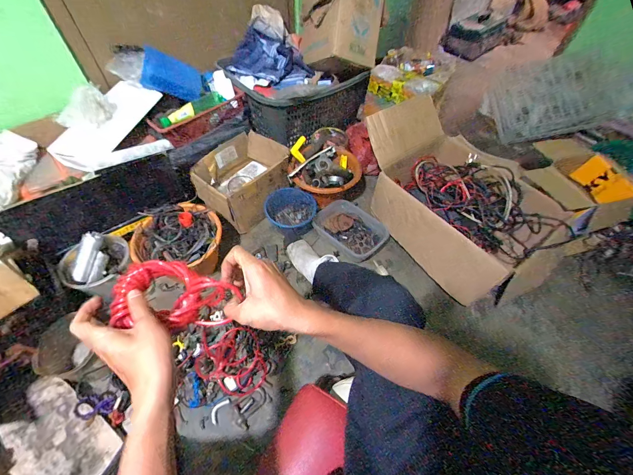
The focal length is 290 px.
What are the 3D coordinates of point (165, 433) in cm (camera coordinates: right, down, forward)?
(-15.2, 19.8, 29.2)

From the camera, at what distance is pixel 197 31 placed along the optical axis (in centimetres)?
106.1

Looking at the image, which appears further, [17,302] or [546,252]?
[546,252]

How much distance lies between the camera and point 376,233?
3.406 feet

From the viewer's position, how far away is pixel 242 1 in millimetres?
1097

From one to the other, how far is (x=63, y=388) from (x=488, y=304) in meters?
1.19

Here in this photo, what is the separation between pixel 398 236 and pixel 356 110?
0.59 m

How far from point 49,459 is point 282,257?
2.458 feet

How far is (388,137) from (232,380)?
863 mm

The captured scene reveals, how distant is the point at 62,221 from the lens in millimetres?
763

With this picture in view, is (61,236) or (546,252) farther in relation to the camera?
(546,252)

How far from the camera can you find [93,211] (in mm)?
805

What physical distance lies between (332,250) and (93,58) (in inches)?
37.97

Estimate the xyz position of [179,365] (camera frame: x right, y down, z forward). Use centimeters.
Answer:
(-36.0, 33.6, 76.2)

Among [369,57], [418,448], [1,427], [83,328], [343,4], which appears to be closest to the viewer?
[83,328]

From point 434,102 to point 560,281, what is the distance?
0.72 m

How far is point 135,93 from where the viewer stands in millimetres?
933

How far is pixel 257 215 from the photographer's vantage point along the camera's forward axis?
101.0 cm

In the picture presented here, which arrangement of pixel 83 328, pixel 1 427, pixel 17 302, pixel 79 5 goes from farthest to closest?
pixel 79 5 → pixel 1 427 → pixel 17 302 → pixel 83 328

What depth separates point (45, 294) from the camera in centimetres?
72.5

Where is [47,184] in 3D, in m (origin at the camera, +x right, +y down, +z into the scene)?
(-0.752, -0.147, 0.807)

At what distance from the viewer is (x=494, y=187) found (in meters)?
0.96
